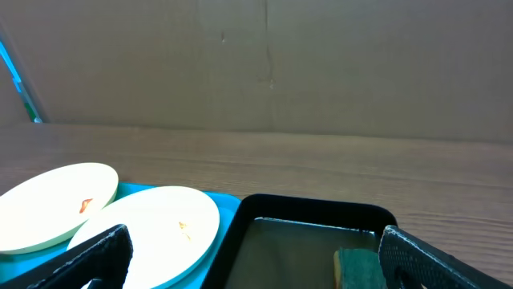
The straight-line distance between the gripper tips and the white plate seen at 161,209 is 13 in.
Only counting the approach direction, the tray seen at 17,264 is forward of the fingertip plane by 6 in.
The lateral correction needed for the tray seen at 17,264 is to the left.
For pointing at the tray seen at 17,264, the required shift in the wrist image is down.
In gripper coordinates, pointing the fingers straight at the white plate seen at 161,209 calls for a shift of 5 in to the left and 7 in down.
